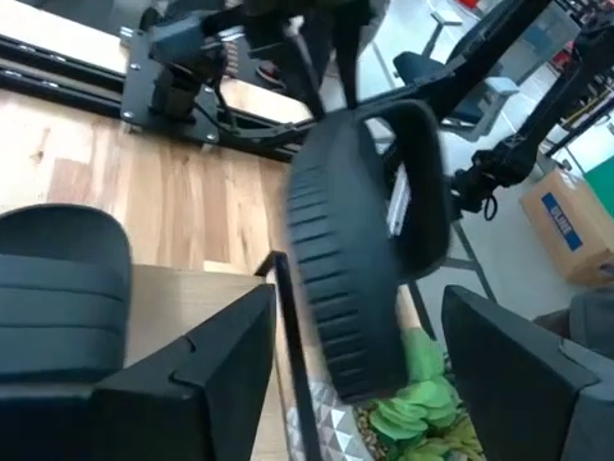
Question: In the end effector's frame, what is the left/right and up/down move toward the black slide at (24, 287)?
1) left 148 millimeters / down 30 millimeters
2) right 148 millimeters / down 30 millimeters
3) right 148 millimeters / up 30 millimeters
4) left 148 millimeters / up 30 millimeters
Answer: 1)

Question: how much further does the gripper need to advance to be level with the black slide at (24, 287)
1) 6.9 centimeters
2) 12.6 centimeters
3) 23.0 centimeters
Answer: 1)

